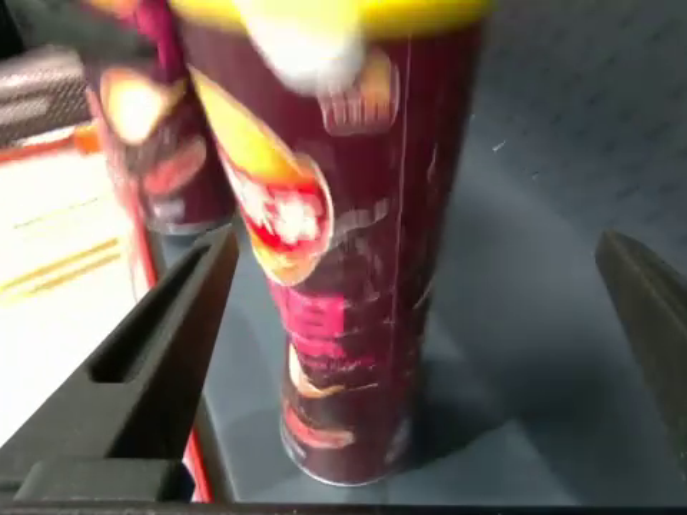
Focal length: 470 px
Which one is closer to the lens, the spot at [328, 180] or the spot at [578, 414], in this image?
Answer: spot at [328, 180]
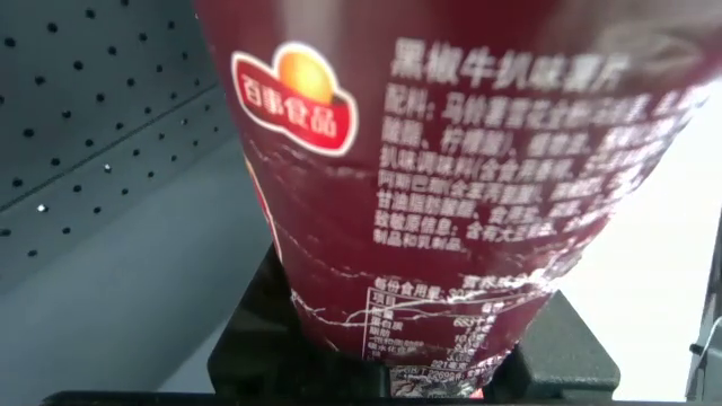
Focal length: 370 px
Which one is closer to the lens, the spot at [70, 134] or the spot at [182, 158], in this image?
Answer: spot at [70, 134]
